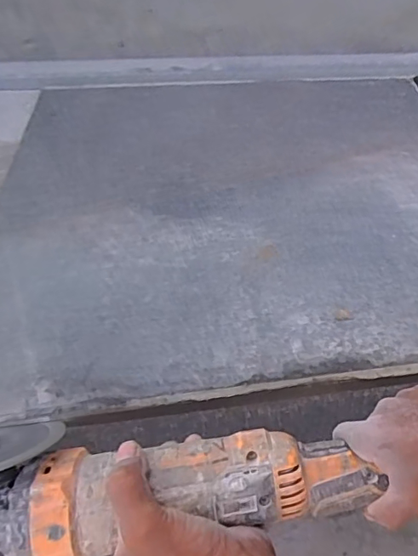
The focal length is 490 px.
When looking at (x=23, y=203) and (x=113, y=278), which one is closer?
(x=113, y=278)

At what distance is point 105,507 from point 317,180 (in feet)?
1.421

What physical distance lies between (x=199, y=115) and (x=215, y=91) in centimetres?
8.8

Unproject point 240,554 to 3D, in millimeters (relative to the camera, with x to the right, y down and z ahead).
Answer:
(21, 171, 303)

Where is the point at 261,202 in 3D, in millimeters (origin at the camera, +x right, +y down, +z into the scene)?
(65, -88, 573)

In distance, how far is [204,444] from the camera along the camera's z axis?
355 mm

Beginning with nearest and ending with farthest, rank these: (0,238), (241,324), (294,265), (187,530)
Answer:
(187,530)
(241,324)
(294,265)
(0,238)

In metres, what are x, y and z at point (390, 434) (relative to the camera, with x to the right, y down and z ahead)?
(0.126, 0.108, 0.323)

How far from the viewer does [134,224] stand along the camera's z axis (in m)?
0.557

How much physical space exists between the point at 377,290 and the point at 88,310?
27.4 cm

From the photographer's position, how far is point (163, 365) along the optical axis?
0.419 metres

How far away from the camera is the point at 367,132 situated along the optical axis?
68.8 centimetres

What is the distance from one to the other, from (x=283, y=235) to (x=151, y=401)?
0.233 m

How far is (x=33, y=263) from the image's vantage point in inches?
20.60

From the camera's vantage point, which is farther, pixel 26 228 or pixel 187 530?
pixel 26 228

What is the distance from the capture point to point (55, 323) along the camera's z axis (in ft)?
1.509

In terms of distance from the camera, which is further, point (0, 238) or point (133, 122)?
point (133, 122)

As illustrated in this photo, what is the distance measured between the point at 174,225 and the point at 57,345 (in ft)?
0.599

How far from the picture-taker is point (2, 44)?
0.857 meters

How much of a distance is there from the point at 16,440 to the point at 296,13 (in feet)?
2.588

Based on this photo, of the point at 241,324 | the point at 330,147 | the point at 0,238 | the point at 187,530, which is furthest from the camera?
the point at 330,147

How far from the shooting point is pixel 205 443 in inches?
14.09

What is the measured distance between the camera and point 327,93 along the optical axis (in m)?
0.786
